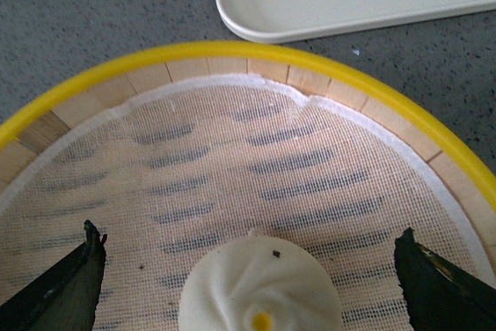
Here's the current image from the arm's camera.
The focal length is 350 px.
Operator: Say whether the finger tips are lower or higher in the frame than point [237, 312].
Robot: Higher.
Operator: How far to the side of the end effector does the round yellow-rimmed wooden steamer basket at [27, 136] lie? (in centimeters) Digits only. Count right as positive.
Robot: -8.6
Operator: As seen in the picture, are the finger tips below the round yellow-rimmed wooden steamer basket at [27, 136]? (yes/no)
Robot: Yes.
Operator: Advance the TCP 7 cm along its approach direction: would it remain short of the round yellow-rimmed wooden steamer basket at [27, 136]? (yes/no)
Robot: No.
